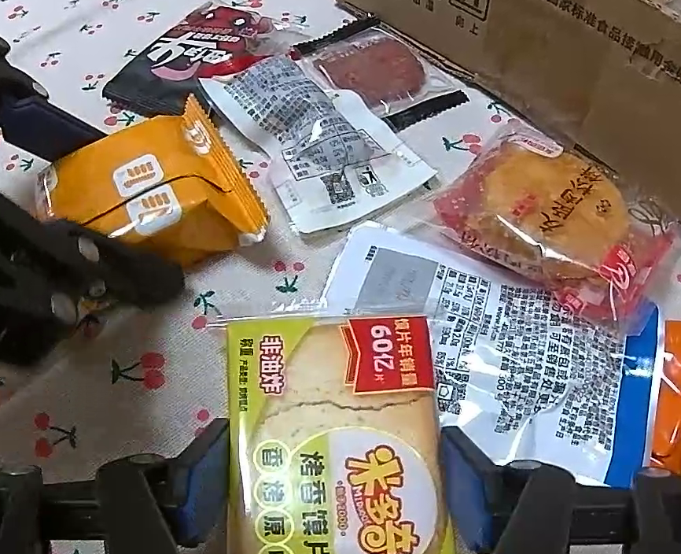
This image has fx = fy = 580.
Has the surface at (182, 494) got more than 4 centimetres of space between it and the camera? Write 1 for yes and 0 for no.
1
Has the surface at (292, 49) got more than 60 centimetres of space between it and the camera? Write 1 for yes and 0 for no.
0
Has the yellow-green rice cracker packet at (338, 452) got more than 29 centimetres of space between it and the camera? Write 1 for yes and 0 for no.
0
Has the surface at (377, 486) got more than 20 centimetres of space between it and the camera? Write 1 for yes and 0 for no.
0
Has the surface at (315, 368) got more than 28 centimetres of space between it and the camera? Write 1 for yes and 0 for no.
0
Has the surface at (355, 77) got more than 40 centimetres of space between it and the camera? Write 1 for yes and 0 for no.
0
